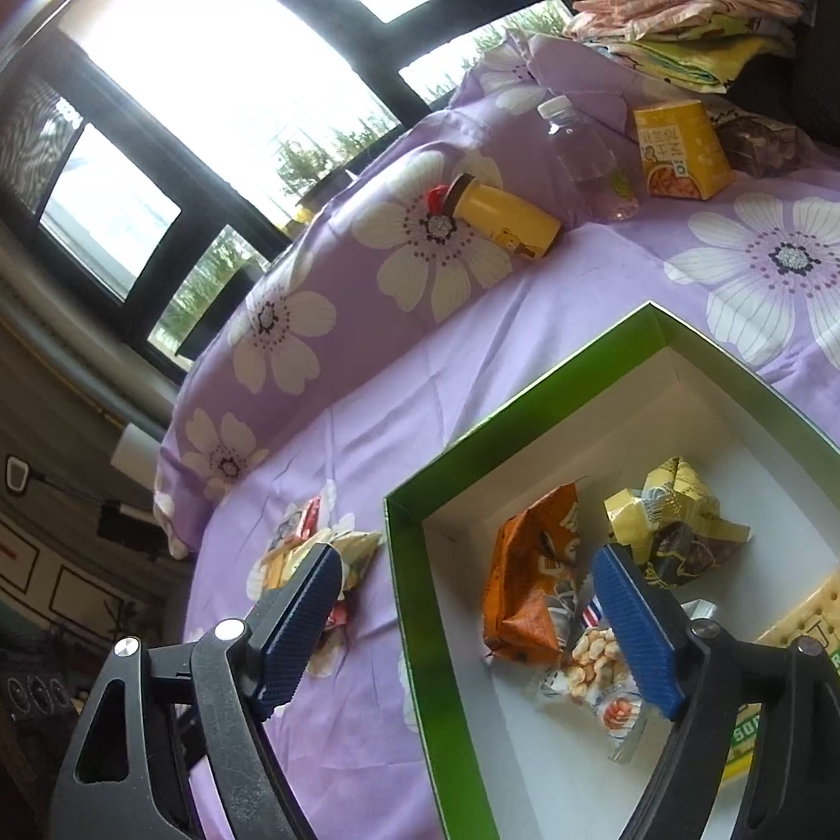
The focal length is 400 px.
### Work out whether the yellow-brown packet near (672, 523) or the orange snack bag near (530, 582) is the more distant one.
The orange snack bag.

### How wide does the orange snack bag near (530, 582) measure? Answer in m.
About 0.043 meters.

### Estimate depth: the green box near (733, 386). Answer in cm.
About 16.1 centimeters.

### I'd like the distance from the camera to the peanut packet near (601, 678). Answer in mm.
About 131 millimeters.

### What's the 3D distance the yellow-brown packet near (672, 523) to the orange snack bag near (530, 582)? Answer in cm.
About 7.3 centimeters.

